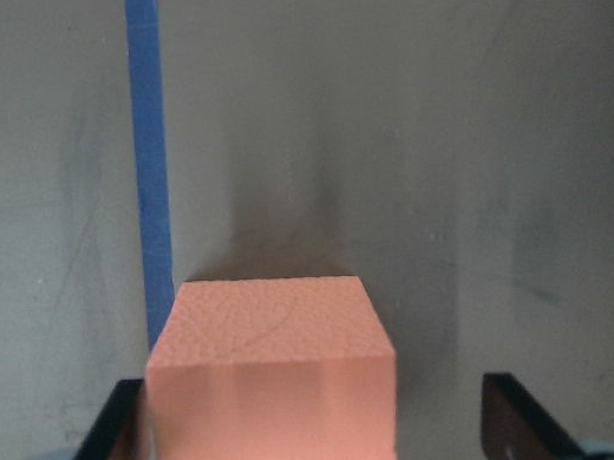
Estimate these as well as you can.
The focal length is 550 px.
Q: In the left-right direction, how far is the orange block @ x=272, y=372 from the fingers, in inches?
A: left by 0.4
